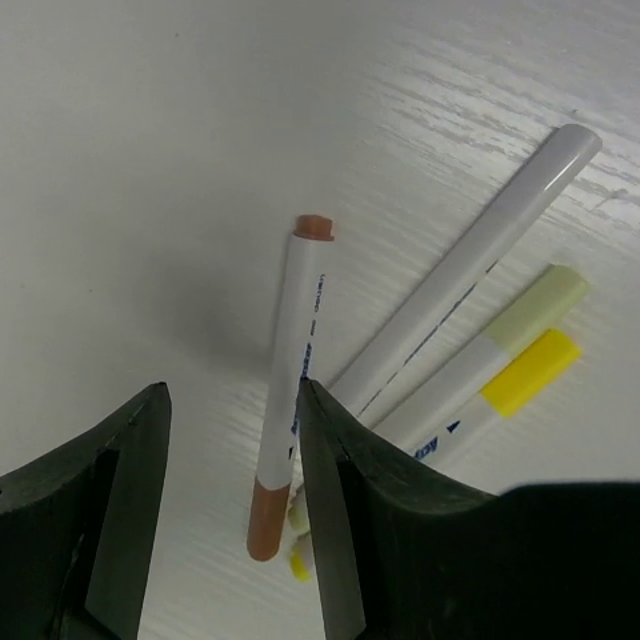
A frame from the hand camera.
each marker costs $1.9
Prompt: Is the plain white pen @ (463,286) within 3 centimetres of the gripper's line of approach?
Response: No.

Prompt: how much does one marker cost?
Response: $1.9

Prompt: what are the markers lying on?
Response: a pale wood-grain surface

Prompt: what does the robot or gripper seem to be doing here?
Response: it looks like it's reaching in to pick up a marker.

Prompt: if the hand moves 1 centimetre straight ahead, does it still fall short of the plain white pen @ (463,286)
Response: Yes.

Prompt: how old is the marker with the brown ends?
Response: can't tell from the photo

